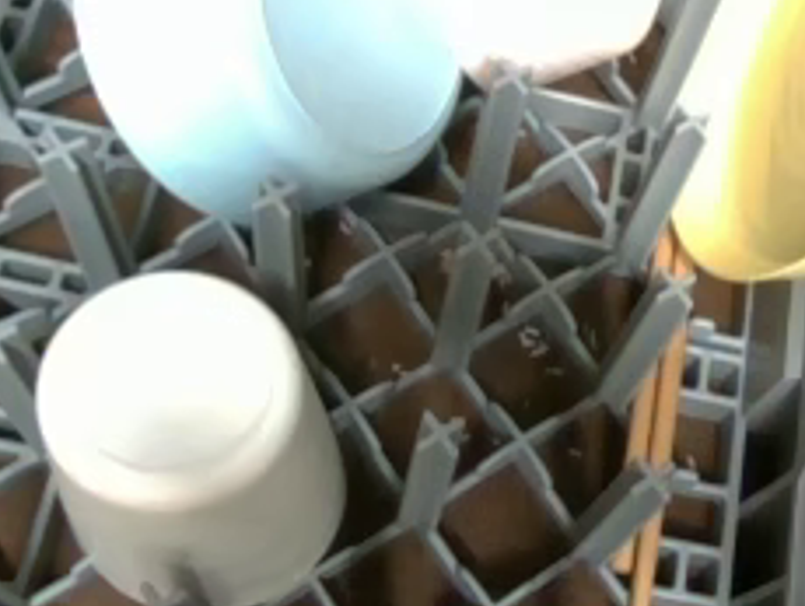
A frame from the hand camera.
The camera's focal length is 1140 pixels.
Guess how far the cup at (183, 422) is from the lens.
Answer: Close to 24.7 cm.
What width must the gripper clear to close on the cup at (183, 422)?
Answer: Looks like 5.9 cm.
